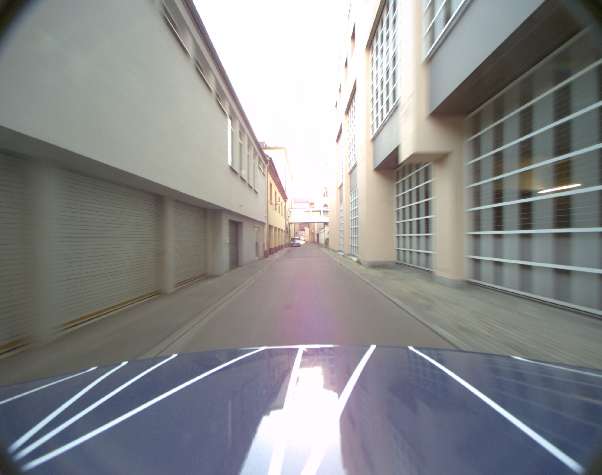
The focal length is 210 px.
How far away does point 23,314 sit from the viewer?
2881 millimetres

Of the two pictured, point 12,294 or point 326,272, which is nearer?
point 12,294

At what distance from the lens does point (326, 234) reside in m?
30.5

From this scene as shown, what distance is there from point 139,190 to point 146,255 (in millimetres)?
1835

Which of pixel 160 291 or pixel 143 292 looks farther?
pixel 160 291

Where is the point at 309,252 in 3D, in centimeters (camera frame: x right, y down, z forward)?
(76, 139, 2379)

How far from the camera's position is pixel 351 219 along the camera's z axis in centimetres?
1496

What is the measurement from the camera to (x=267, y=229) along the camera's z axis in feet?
55.7

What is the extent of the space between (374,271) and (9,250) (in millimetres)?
9907

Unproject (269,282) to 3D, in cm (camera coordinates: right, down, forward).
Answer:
(-122, 159, 780)

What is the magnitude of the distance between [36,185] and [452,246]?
8.08 metres

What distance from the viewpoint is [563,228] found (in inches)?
374

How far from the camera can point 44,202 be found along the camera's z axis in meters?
2.95

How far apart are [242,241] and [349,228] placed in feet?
25.3

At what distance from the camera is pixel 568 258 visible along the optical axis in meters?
3.41

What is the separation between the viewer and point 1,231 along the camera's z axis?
9.12 feet

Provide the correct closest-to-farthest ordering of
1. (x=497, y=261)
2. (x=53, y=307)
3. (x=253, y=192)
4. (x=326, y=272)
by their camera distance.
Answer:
(x=53, y=307) → (x=497, y=261) → (x=326, y=272) → (x=253, y=192)

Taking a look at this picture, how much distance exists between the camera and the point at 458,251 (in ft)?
18.1

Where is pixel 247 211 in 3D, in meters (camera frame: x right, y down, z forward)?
(-2.91, -1.50, 11.26)

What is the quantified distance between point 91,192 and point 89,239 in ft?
2.86

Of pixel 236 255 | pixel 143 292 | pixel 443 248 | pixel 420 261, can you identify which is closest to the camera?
pixel 143 292

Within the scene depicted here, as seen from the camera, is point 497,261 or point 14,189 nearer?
point 14,189

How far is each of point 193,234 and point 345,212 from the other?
34.2 ft
